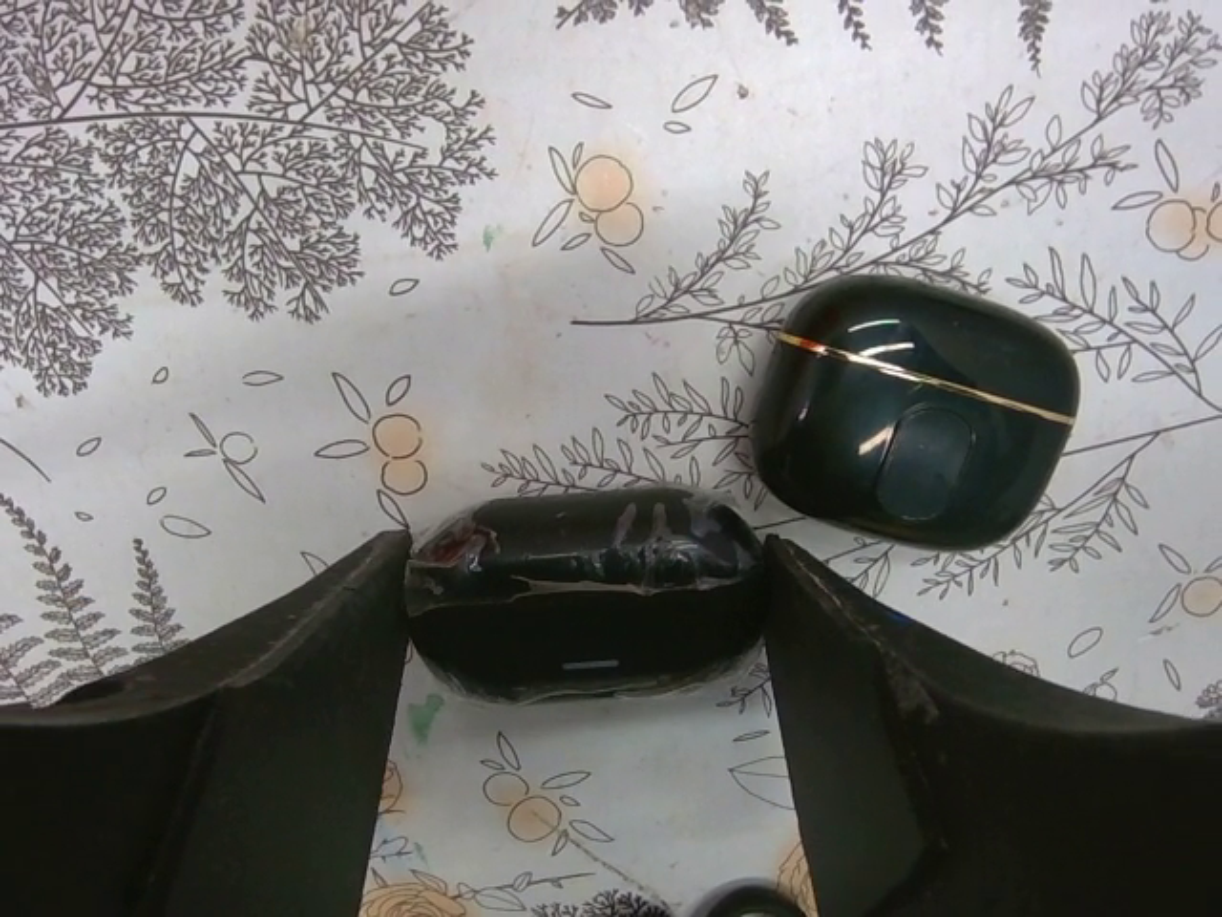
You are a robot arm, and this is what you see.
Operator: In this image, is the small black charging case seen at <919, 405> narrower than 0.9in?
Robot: no
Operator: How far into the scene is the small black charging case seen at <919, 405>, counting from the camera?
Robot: 12.1cm
